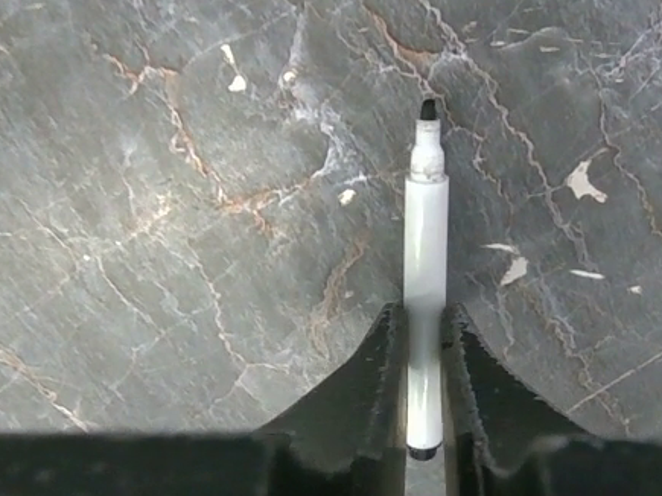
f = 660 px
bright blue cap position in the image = Not in the image.
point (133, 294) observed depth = 15.3 cm.
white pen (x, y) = (423, 241)
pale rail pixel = No pale rail visible.
